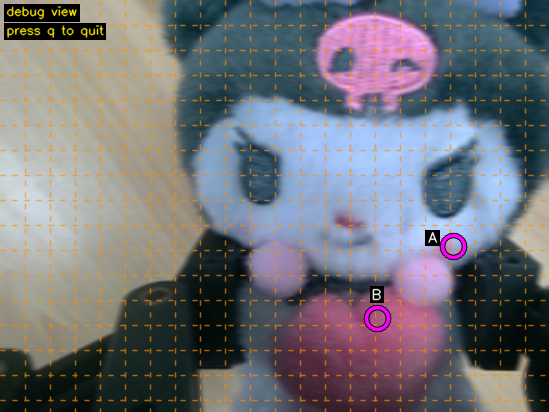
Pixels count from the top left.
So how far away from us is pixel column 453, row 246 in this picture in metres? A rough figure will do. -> 0.07 m
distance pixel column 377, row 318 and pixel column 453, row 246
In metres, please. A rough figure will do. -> 0.02 m
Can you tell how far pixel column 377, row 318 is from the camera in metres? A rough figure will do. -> 0.07 m
